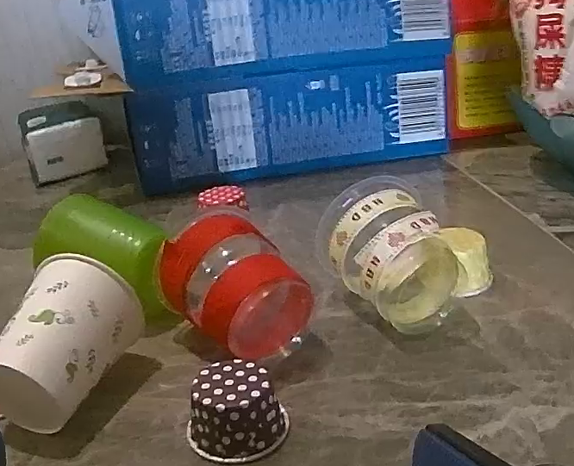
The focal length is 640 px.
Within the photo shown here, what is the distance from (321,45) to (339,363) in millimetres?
324

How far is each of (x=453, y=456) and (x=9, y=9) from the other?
780 millimetres

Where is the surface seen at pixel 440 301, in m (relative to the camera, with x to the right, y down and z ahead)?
(0.092, 0.040, 0.374)

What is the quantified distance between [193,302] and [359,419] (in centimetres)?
10.8

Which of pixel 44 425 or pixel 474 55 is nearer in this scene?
pixel 44 425

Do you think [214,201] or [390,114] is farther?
[390,114]

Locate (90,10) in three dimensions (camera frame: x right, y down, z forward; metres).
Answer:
(-0.164, -0.193, 0.510)

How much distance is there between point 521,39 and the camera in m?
0.518

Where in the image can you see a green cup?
(102, 240)

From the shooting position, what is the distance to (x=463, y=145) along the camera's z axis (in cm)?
64.3

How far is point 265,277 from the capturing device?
1.056ft

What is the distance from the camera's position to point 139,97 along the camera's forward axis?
549 mm

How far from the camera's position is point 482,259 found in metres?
0.387

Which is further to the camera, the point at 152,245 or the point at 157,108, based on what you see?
the point at 157,108

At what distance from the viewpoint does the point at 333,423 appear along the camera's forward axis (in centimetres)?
29.5

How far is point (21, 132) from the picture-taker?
721 millimetres

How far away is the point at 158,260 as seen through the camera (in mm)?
368

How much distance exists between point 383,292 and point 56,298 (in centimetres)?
17.1

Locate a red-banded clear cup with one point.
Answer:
(240, 288)
